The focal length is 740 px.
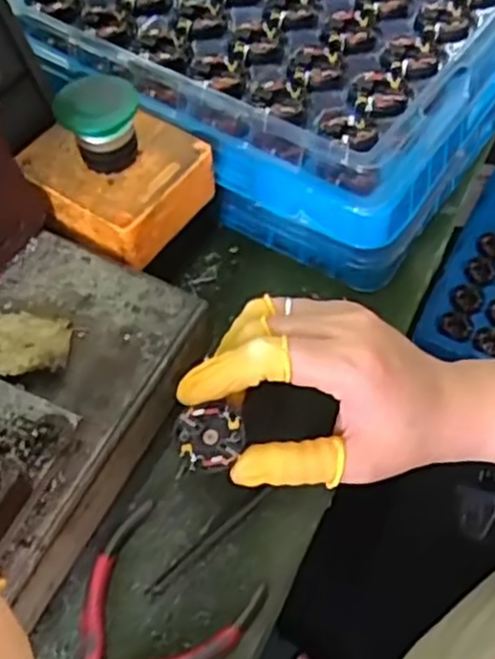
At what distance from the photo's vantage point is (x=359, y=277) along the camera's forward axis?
15.83 inches

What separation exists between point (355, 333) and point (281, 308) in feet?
0.130

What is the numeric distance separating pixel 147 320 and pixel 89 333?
2.7 cm

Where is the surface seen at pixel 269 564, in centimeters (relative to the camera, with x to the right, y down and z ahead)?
(1.0, 10.5, 32.6)

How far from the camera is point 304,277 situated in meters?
0.413

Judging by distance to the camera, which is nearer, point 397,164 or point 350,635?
point 397,164

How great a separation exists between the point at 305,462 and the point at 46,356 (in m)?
0.120

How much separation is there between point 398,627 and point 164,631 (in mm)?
279

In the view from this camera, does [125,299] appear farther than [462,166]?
No

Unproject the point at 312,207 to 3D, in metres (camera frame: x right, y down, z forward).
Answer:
(0.033, -0.062, 0.377)

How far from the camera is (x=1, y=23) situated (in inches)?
13.56

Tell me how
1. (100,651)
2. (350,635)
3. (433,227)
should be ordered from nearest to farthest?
(100,651), (433,227), (350,635)

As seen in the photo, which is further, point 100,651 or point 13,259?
point 13,259

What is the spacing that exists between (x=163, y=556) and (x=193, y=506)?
2.7cm

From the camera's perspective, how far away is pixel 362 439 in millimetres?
325

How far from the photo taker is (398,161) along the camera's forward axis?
365 millimetres

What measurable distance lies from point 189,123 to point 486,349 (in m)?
0.433

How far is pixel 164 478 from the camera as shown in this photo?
13.79 inches

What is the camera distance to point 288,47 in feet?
1.373

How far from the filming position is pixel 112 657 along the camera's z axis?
0.310 meters

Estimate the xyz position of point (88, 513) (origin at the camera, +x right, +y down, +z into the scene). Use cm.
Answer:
(-6.6, 7.7, 30.9)

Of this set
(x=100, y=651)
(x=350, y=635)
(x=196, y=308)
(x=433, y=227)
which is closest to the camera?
(x=100, y=651)

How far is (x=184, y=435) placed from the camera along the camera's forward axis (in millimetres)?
322
